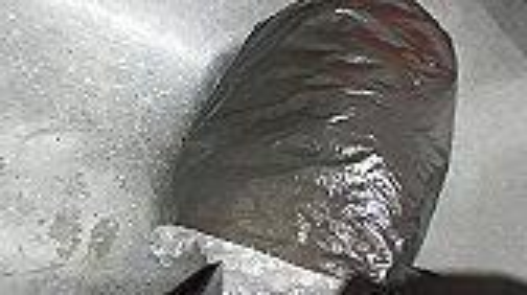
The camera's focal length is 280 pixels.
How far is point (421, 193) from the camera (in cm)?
21.5
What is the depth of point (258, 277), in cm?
27.8
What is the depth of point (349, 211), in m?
0.185
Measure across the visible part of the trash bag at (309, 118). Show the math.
Real size ≈ 22.0 cm
Opposite edges: (216, 88), (446, 162)
Size in the image = √((446 − 216)² + (162 − 88)²) = 242 px
